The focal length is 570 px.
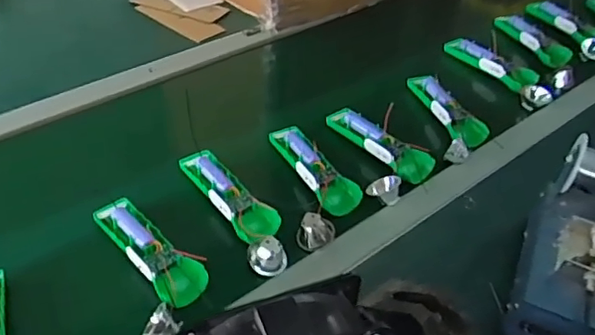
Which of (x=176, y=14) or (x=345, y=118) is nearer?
(x=345, y=118)

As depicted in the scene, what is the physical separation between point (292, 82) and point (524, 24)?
36.5 cm

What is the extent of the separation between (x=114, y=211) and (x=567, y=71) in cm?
56.6

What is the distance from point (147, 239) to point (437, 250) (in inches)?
13.43

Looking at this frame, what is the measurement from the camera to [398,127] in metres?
0.827

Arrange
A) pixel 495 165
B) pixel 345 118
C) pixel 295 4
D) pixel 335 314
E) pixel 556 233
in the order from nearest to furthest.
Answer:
pixel 335 314
pixel 556 233
pixel 495 165
pixel 345 118
pixel 295 4

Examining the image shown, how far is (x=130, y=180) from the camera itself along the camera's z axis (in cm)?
79.6

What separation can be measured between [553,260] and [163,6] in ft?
2.332

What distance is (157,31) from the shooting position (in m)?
0.923

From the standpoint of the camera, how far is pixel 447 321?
1.577 feet

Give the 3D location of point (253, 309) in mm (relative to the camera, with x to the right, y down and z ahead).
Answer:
(-31, 100, 401)

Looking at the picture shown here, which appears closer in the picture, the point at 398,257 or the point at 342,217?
the point at 342,217

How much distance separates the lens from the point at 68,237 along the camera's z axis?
80.8 centimetres

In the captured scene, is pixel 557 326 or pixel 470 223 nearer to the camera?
pixel 557 326

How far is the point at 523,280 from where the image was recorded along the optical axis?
1.713 ft

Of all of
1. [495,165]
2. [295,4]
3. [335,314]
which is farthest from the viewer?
[295,4]

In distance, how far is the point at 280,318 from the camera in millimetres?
394

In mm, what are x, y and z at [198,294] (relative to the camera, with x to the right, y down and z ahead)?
(-97, 125, 555)

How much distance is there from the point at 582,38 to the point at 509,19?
0.127 metres

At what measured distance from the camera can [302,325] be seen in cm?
38.9

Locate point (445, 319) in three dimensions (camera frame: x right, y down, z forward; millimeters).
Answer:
(126, 129, 480)

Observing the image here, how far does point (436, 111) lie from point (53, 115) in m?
0.515

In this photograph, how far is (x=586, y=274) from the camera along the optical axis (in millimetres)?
487
